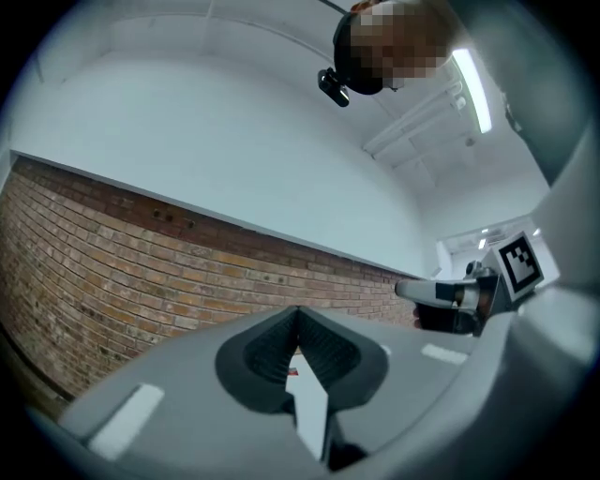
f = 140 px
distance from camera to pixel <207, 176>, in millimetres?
It's 547mm away.

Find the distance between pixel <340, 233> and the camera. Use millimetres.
895mm or so.

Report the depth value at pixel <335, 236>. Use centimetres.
86.3cm from the camera.

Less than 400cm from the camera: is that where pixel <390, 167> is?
Yes

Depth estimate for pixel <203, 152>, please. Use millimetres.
Its depth is about 551mm.

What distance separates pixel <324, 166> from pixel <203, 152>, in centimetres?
Estimated: 78.4cm.

